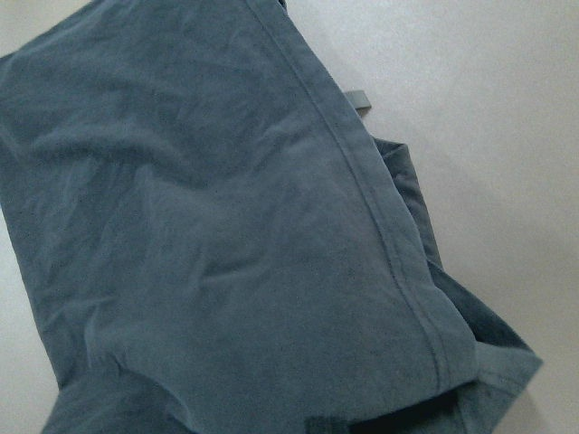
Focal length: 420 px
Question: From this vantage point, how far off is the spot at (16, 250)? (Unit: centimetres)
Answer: 41.5

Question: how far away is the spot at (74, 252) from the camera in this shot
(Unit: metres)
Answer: 0.386

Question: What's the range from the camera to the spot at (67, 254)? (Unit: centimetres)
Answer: 38.9

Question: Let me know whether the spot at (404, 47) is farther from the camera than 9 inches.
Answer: Yes

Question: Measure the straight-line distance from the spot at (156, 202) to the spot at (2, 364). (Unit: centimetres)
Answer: 22.3

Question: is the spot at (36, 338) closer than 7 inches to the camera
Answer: No

